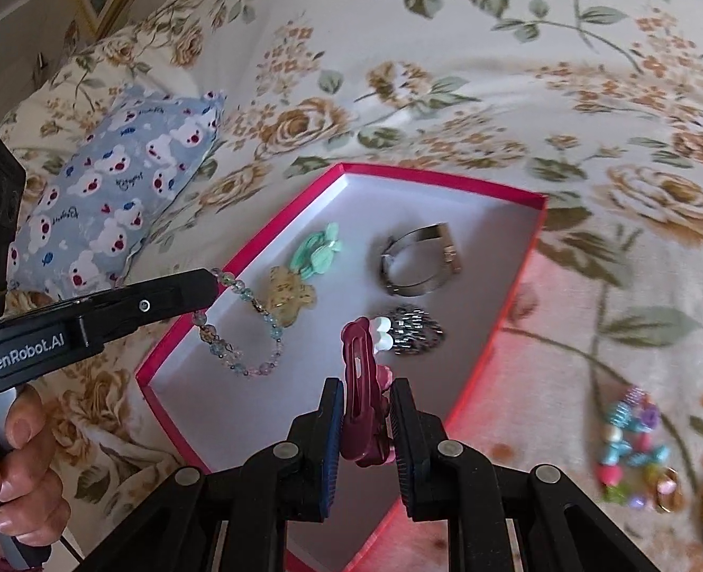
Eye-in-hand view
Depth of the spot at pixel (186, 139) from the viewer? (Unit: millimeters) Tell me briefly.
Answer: Looks like 559 millimeters.
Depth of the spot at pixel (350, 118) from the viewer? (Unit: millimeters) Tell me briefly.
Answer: Looks like 454 millimeters.
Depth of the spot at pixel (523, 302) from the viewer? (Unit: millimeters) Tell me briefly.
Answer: Looks like 184 millimeters.
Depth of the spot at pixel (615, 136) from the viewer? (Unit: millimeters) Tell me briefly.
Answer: Looks like 243 millimeters.
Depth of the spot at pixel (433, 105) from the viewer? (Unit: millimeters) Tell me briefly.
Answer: Looks like 408 millimeters.
